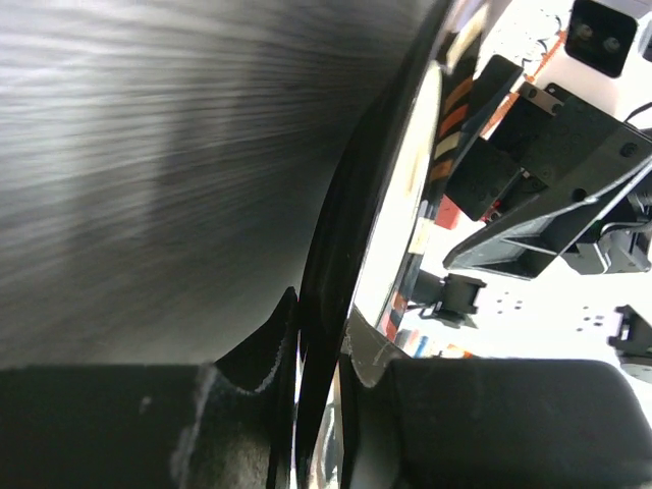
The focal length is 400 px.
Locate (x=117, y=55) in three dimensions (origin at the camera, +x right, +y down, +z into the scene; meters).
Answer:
(-0.035, -0.032, 0.066)

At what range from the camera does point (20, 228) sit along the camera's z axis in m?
0.063

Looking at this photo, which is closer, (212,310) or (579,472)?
(579,472)

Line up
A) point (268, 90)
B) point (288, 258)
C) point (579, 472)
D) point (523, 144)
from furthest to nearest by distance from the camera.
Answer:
point (523, 144), point (288, 258), point (268, 90), point (579, 472)

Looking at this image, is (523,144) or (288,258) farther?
(523,144)

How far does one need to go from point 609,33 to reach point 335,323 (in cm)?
23.9

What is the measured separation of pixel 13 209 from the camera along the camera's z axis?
61 mm

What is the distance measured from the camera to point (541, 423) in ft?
0.104

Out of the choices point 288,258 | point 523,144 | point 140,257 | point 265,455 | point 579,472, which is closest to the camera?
point 579,472

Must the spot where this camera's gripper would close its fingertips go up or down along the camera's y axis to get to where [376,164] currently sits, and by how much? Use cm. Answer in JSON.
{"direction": "up", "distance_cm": 4.0}

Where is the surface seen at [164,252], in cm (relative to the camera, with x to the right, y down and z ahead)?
(-4.0, 0.1, 9.8)

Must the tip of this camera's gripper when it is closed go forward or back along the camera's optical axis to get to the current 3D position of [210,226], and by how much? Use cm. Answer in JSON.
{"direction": "back", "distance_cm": 3.7}

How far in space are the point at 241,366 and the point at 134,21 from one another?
0.210 feet

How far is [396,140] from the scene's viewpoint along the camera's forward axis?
105 mm

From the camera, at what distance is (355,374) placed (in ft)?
0.235

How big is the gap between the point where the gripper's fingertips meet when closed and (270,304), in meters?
0.038

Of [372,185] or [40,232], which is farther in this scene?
[372,185]

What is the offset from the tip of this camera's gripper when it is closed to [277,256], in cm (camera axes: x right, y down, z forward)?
(-1.7, -1.4, 1.5)

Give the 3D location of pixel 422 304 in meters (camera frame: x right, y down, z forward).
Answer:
(0.168, 0.101, 0.703)

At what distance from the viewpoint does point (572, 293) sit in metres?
0.568

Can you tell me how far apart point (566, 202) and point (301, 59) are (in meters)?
0.175

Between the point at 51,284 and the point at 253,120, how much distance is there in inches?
2.51

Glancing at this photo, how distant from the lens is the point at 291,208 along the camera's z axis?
6.25 inches

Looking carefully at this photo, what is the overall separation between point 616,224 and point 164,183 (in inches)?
14.22

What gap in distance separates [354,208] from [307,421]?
0.062 metres

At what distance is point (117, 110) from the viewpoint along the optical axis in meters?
0.070

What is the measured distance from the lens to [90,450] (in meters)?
0.030
